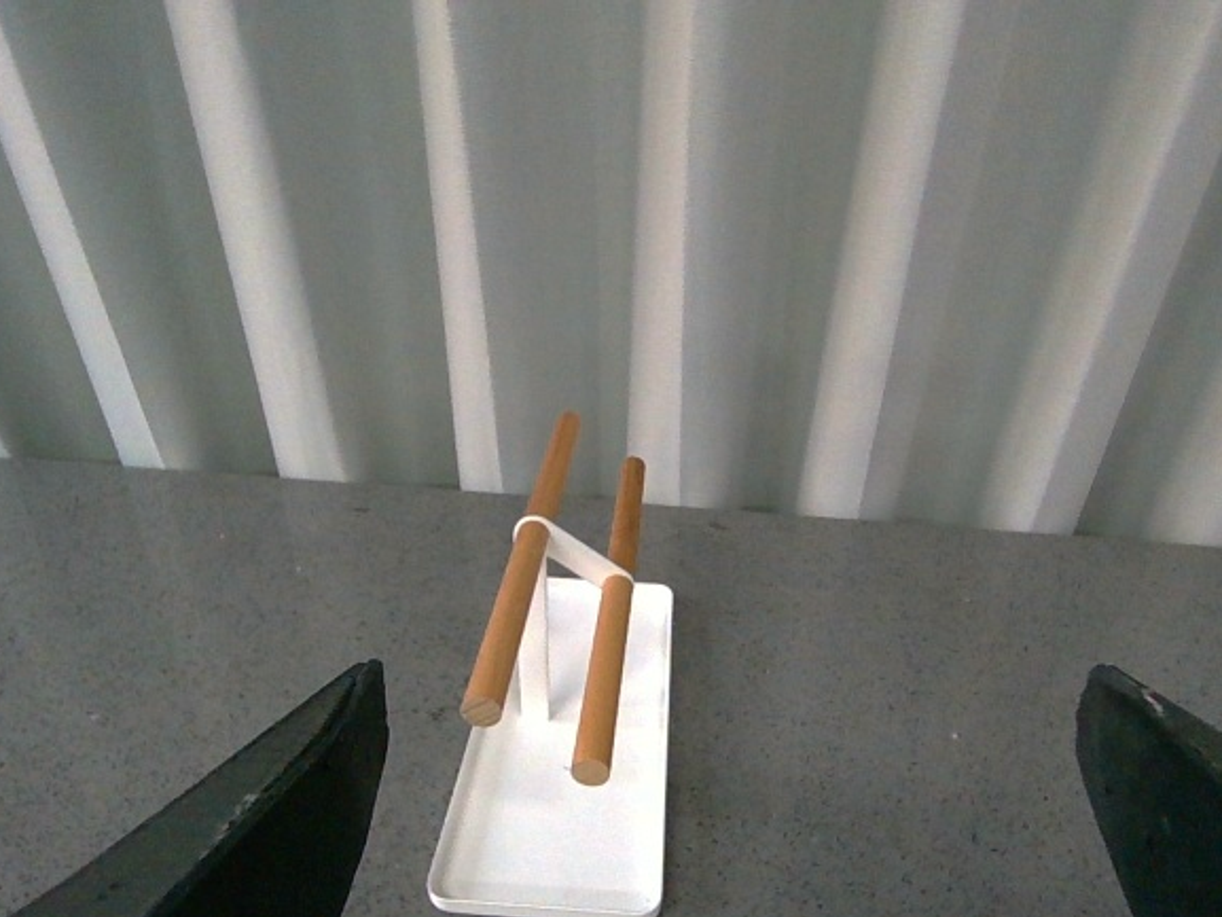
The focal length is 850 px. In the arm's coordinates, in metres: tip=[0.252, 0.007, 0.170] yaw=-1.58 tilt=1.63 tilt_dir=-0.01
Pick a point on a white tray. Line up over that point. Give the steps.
White tray: at (553, 837)
Where the gripper would land: below the image
Error right in the image ≈ -0.046 m
Error up in the image ≈ 0.215 m
Image right, in the arm's axes = (cos(yaw), sin(yaw)) = (cos(-1.58), sin(-1.58)) = (-0.009, -1.000)
Image up, in the arm's axes = (-sin(yaw), cos(yaw)) = (1.000, -0.009)
Move = error right × image right + error up × image up = -0.046 × (-0.009, -1.000) + 0.215 × (1.000, -0.009) = (0.215, 0.044) m
New position = tip + move = (0.252, 0.007) + (0.215, 0.044) = (0.467, 0.051) m
Length of the move = √(0.215² + 0.044²) = 0.219 m
Already lined up (within 0.02 m)? 0.219 ≥ 0.02, so no
